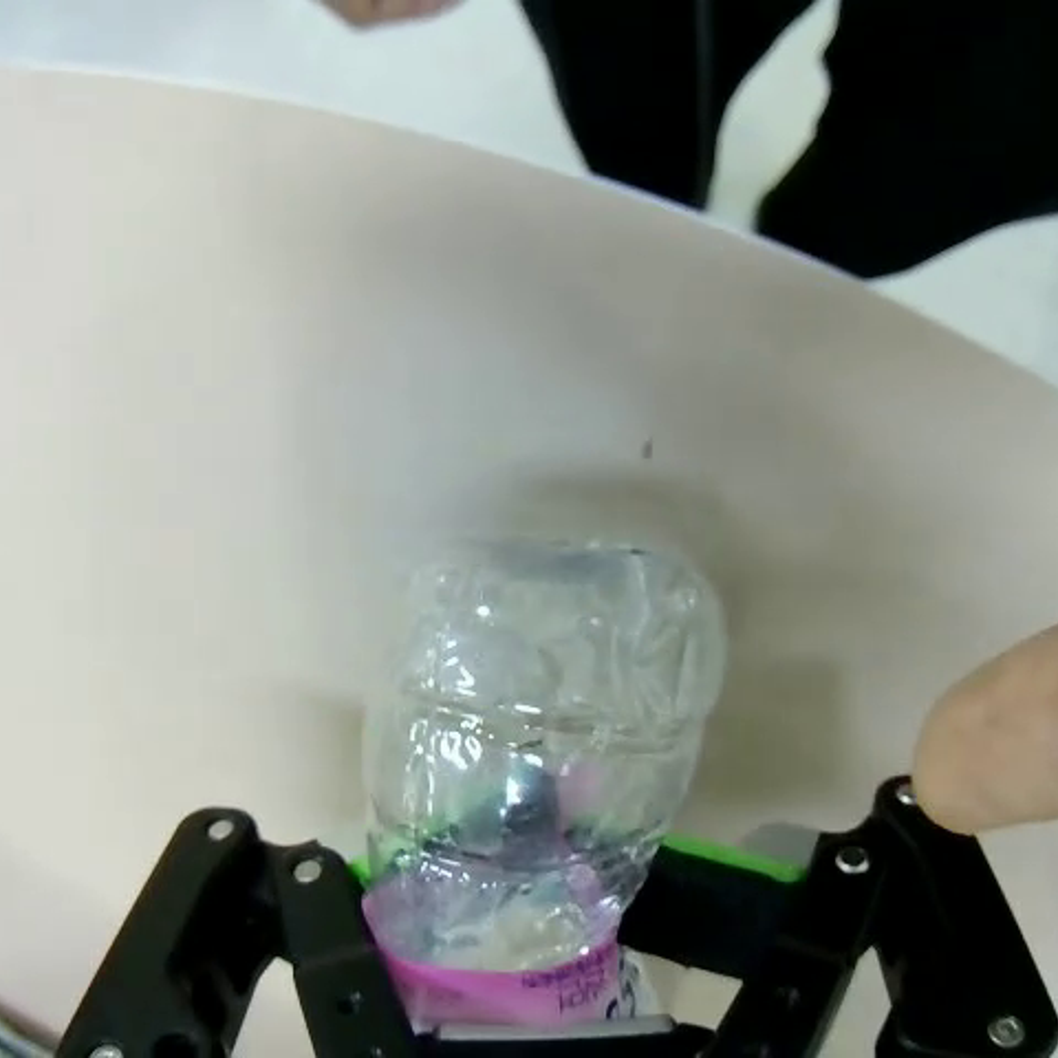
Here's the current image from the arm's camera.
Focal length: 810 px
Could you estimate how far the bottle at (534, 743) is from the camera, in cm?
about 10.4 cm
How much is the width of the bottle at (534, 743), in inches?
about 1.8 in
